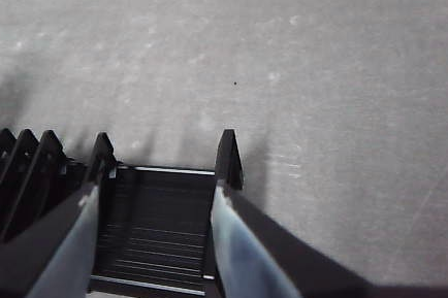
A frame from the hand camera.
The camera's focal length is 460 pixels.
Please estimate how far the rack at x=149, y=231 lies ahead of the gripper tips along its pointing axis. about 23.0 centimetres
Compute the up-down displacement of the rack at x=149, y=231 from the gripper's pointing axis in the gripper frame. 17.5 centimetres down
